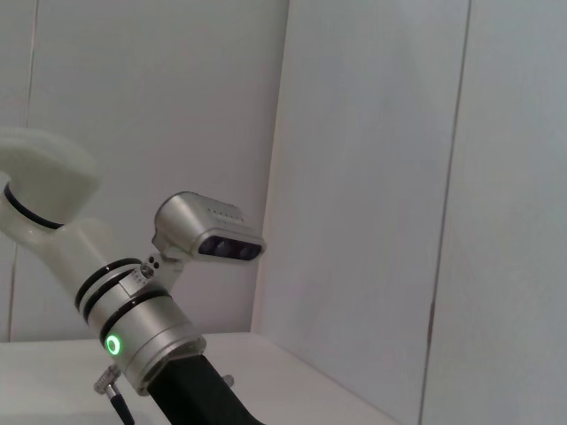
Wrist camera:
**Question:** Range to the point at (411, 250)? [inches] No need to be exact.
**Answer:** Approx. 25 in

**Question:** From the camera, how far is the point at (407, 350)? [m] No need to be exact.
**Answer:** Approx. 0.61 m

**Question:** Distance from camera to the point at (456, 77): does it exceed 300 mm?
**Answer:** Yes

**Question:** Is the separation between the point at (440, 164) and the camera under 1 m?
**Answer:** Yes

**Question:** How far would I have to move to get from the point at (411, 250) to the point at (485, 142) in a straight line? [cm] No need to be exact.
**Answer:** Approx. 15 cm

